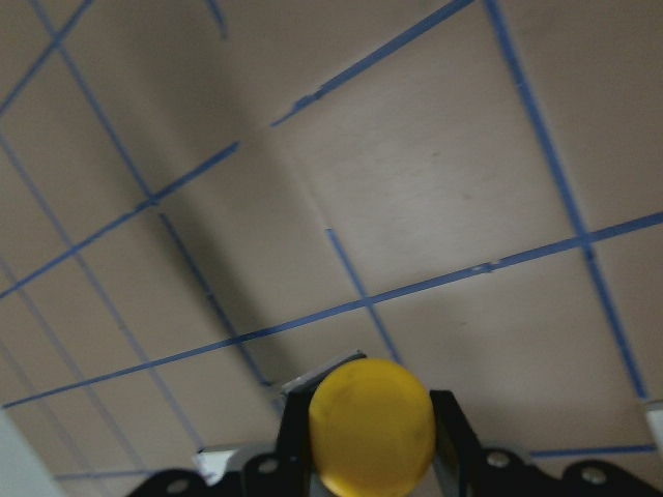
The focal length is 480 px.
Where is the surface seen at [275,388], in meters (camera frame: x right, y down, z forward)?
(-0.095, 0.219, 0.731)

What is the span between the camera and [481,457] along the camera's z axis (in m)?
0.115

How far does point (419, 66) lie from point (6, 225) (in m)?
0.815

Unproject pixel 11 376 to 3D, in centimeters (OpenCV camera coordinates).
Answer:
(-78.6, 31.7, 114.8)

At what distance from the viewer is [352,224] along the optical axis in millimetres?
546

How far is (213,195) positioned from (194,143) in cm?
6.9

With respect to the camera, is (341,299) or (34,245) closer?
(341,299)

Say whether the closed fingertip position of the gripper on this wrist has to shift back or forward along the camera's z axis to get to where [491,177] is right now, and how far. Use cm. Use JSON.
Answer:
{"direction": "forward", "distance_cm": 29.7}

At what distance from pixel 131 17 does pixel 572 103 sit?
48.8 cm

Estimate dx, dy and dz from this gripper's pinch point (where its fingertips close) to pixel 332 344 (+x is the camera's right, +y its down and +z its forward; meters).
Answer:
(-0.018, 0.072, 0.478)

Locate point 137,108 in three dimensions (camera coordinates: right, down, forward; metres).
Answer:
(-0.256, -0.176, 0.612)

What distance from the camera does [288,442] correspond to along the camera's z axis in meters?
0.125

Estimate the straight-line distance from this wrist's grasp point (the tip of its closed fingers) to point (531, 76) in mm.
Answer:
354

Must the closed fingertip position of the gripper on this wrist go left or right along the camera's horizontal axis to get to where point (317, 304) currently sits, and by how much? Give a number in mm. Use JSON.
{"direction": "left", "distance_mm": 37}

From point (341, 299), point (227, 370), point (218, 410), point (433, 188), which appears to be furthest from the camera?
point (218, 410)

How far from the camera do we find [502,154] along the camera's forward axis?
44.3cm

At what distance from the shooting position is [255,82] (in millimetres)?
523

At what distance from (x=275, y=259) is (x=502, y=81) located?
1.126ft

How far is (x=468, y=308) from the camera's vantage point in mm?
525

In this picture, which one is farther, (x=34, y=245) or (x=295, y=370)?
(x=34, y=245)

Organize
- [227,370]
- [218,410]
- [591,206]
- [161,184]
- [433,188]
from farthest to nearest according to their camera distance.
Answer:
[218,410]
[227,370]
[161,184]
[433,188]
[591,206]

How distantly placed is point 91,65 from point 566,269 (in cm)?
61.5

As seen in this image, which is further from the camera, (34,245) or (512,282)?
(34,245)

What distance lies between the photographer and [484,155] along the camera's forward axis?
450mm

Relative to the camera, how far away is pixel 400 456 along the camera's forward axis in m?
0.131

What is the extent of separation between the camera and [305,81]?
19.56 inches

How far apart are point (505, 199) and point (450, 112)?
98 millimetres
